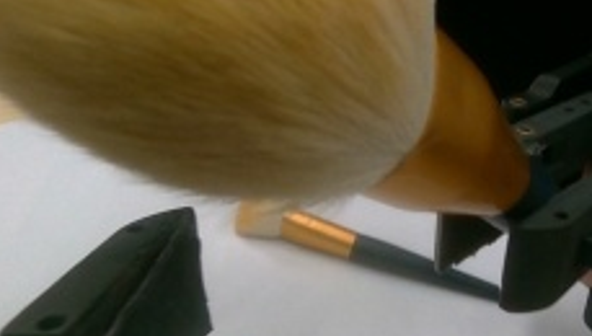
| larger camera distance the spot at pixel column 585, row 228 or the spot at pixel column 296, row 295 | The spot at pixel column 296, row 295 |
| the spot at pixel column 257, row 303 range from camera | 30.3 centimetres |
| the spot at pixel column 236, row 316 compared to the spot at pixel column 179, row 324, nearer | The spot at pixel column 179, row 324 |
| depth of the spot at pixel column 226, row 254 | 33.6 centimetres |
| the spot at pixel column 233, row 295 depth value | 30.6 centimetres |
